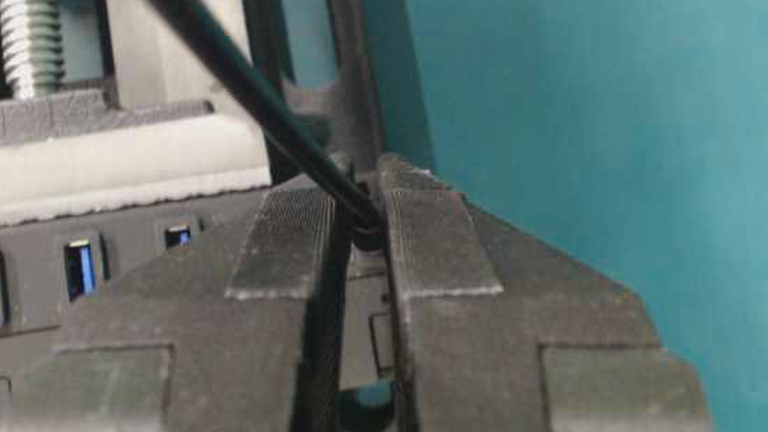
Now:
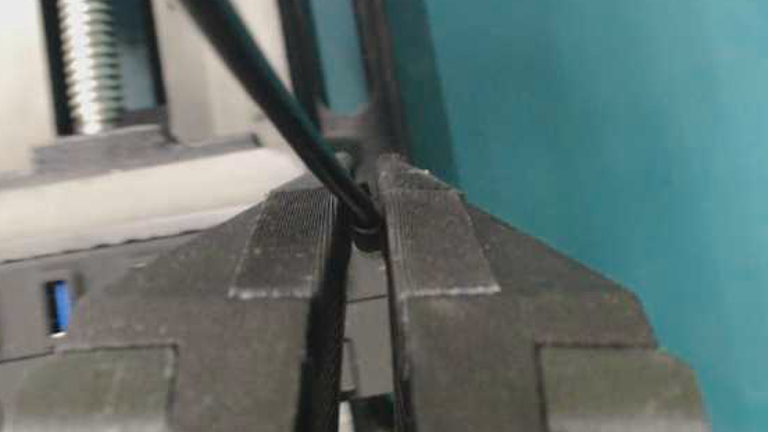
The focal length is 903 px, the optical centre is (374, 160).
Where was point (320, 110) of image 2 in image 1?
[285, 85]
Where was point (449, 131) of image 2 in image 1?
[423, 111]
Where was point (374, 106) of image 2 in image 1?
[343, 82]
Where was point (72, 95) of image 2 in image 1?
[8, 58]
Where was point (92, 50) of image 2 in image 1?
[29, 8]
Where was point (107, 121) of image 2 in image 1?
[44, 85]
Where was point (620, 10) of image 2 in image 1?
out of view
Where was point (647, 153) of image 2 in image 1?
[637, 138]
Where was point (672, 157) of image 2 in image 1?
[663, 143]
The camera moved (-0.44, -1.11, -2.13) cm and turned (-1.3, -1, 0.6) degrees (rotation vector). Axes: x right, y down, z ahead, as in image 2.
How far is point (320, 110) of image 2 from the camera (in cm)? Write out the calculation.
In image 1: (285, 85)
Lens distortion: small
Corrected for the turn = (285, 85) rotated by (1.3, 1, -0.6) degrees = (300, 65)
Disparity in y = 65 − 110 = -45 px
Pixels from centre = 65 − 160 = -95 px
Depth = (focal length × move down − pixels from centre × move ahead) / disparity = (903 × (-1.11) − (-95) × (-2.13)) / (-45) = (-1002.33 − 202.35) / (-45) = -1204.68 / (-45) = 26.8 cm
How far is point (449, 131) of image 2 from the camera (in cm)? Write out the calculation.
In image 1: (423, 111)
Lens distortion: small
Corrected for the turn = (423, 111) rotated by (1.3, 1, -0.6) degrees = (438, 90)
Disparity in y = 90 − 131 = -41 px
Pixels from centre = 90 − 160 = -70 px
Depth = (focal length × move down − pixels from centre × move ahead) / disparity = (903 × (-1.11) − (-70) × (-2.13)) / (-41) = (-1002.33 − 149.1) / (-41) = -1151.43 / (-41) = 28.1 cm
